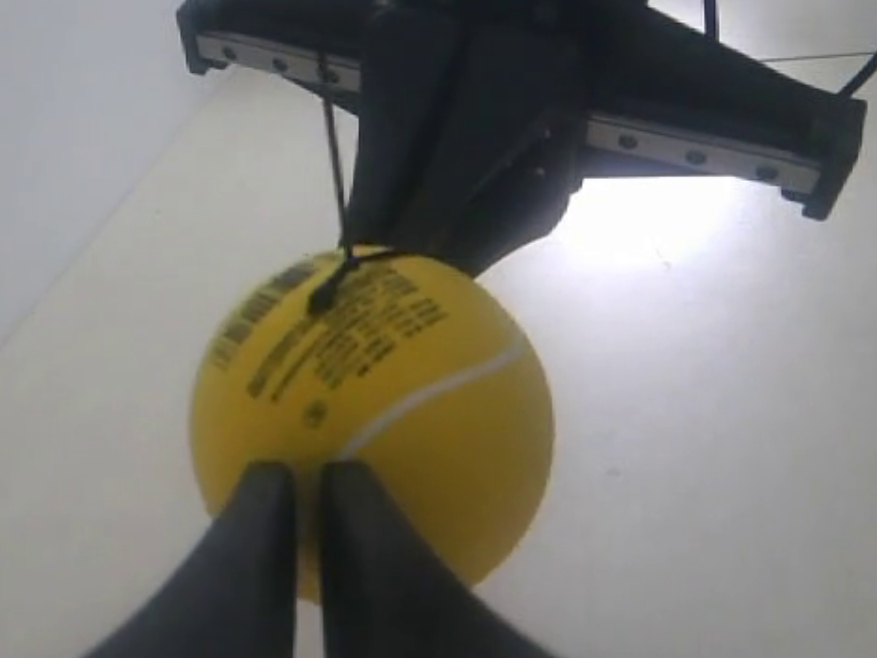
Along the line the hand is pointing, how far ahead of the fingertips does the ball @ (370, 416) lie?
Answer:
Still 1.3 cm.
